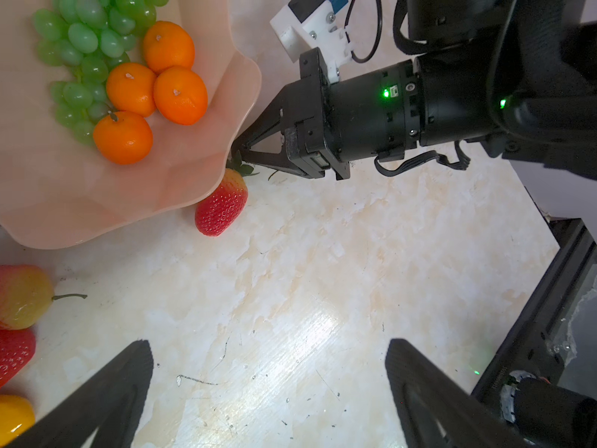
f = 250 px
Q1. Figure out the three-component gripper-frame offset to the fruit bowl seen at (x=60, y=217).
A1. The fingertips need to go 13.0 cm left, 1.5 cm up and 7.9 cm forward.

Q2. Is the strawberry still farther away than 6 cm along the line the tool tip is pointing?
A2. Yes

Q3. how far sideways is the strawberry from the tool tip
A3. 3.6 cm left, approximately.

